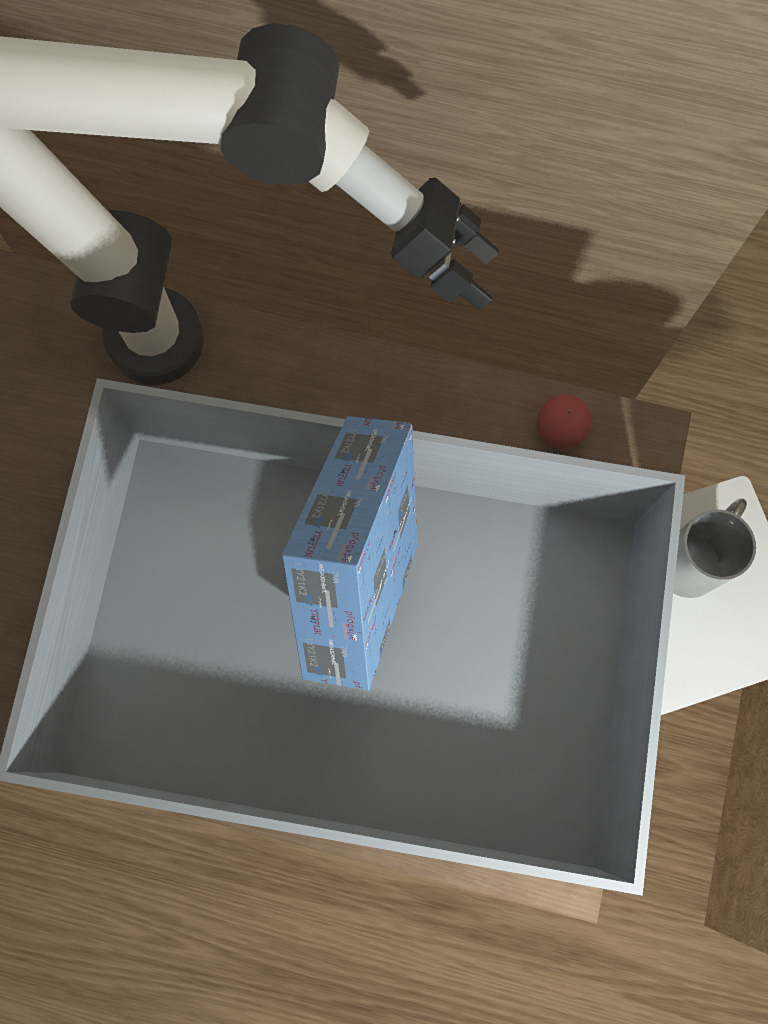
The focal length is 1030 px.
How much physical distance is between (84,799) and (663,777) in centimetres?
97.5

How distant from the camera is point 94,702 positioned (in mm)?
1132

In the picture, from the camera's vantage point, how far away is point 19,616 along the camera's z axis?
45.59 inches

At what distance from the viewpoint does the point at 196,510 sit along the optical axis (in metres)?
1.187

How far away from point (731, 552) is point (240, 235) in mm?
835

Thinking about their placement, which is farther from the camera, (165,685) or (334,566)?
(165,685)

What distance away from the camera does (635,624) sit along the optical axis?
1.099 meters

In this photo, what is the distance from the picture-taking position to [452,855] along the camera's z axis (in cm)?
93.7

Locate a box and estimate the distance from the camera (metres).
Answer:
(353, 552), 0.839 metres

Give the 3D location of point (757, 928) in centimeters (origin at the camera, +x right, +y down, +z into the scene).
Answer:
(53.3, 59.4, 147.2)

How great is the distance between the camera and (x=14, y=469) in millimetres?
1200

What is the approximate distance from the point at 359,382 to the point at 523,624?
34.4cm

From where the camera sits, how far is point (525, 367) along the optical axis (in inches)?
67.39

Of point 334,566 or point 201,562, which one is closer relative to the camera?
point 334,566

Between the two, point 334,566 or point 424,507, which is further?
point 424,507

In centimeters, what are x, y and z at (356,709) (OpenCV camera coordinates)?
(-3.0, 21.7, 113.3)

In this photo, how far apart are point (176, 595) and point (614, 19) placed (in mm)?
734

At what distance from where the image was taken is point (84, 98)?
31.45 inches
